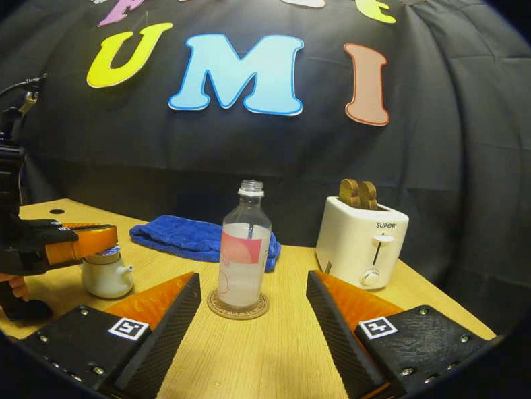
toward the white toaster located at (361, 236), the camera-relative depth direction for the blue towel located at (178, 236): closer
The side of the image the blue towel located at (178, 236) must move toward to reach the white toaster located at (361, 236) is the right.
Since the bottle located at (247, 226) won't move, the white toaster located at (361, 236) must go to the left in the image to meet it.
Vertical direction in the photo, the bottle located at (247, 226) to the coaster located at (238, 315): down.
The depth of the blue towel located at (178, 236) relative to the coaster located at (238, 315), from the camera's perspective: farther.
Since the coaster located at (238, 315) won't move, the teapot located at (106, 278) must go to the right in the image to meet it.
